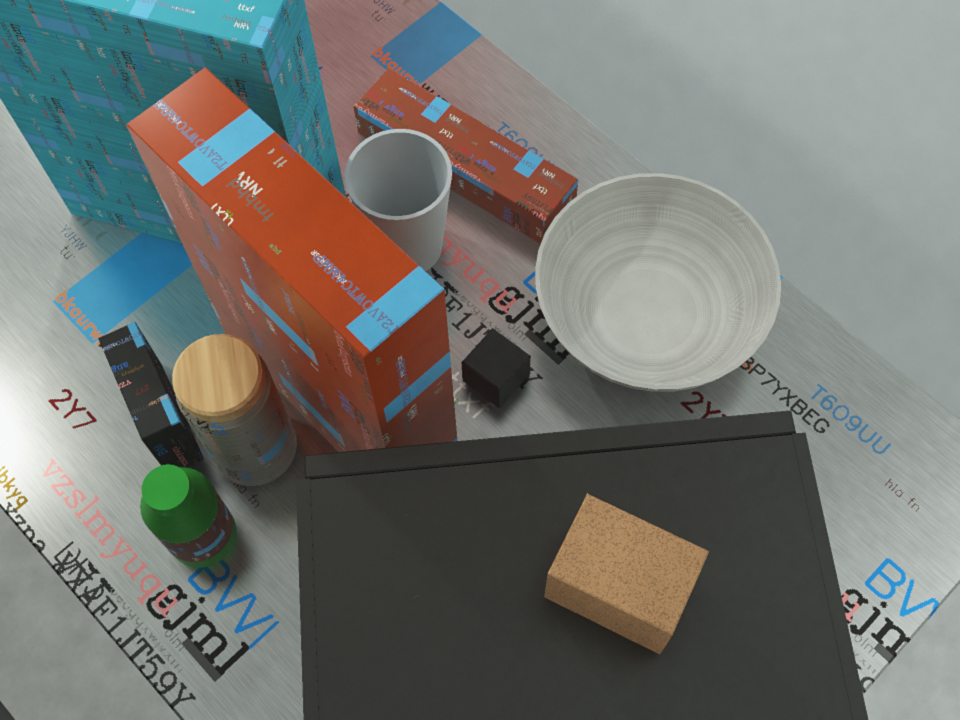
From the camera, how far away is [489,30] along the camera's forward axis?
164.0 centimetres

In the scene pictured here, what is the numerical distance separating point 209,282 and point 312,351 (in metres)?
0.148

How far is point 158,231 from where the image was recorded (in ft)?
3.102

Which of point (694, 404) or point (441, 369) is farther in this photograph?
point (694, 404)

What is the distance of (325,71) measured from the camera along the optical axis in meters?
1.021

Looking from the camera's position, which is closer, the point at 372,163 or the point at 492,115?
the point at 372,163

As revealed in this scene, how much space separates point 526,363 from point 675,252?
15.7 cm

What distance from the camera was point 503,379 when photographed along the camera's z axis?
2.830ft

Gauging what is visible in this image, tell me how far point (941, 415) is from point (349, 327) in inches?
19.26

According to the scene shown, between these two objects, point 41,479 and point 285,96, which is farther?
point 41,479

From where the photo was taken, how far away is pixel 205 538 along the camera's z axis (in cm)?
79.9

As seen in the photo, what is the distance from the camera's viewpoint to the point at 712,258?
0.922 meters

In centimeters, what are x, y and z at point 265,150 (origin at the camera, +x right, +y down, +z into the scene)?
(-11.7, -11.4, 66.0)

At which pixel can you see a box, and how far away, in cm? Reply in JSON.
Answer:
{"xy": [472, 154], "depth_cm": 93.9}

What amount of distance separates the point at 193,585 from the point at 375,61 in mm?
462

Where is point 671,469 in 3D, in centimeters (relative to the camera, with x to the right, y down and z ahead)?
(10.6, 6.0, 66.8)

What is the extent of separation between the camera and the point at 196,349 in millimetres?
764

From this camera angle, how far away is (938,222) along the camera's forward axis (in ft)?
3.972
